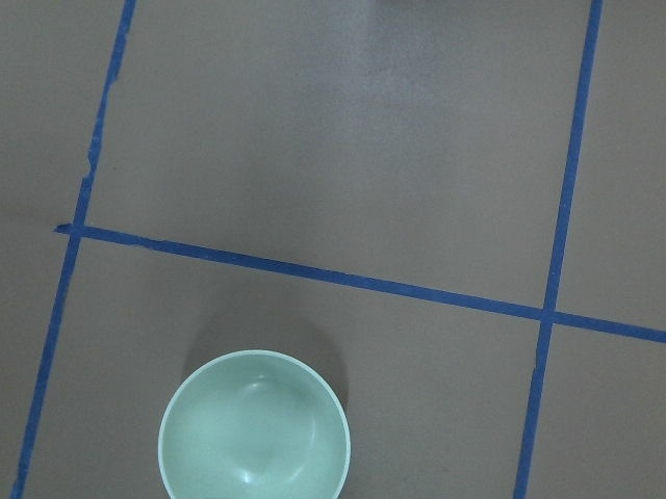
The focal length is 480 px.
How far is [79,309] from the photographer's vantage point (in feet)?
1.306

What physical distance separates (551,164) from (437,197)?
0.329 ft

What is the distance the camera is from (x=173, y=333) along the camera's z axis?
0.397 metres

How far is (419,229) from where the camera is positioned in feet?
1.323

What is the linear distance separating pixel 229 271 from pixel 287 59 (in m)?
0.188

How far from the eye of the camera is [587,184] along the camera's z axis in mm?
406

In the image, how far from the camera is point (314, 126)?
40.9 centimetres

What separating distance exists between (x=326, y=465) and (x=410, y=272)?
163 mm

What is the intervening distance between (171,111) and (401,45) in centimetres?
20.5

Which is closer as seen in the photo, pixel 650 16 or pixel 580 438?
pixel 580 438

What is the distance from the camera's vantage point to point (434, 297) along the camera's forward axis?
1.310 feet

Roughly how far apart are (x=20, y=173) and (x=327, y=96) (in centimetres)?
26.8

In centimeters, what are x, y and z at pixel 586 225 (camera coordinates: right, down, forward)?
(21.1, -1.9, 40.4)

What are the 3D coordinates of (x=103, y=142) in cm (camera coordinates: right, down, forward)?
(-19.6, -8.9, 40.8)

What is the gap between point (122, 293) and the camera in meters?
0.399

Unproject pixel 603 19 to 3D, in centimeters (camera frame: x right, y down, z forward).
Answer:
(23.4, -19.9, 41.7)

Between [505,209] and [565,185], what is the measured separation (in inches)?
2.18

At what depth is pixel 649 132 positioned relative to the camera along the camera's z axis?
0.409m

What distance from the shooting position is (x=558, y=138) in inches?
16.09
